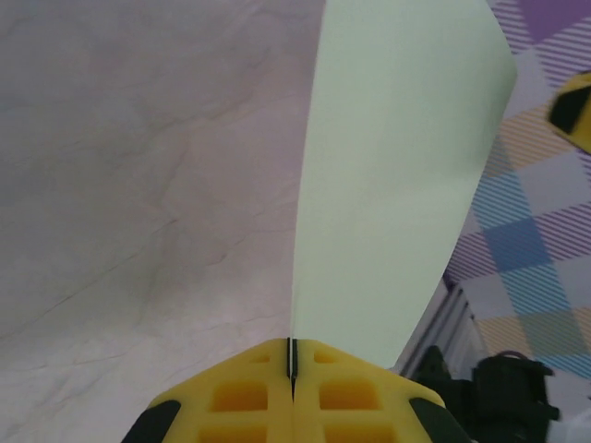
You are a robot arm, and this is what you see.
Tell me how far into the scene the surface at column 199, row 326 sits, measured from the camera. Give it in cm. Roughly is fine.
28 centimeters.
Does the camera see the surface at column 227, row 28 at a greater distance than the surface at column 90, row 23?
Yep.
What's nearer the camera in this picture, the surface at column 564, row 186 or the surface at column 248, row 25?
The surface at column 248, row 25.
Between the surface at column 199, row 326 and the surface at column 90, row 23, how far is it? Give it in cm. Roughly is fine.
26 centimeters.
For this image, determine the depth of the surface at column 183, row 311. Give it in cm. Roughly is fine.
28 centimeters.
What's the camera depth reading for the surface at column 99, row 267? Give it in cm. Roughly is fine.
24 centimeters.
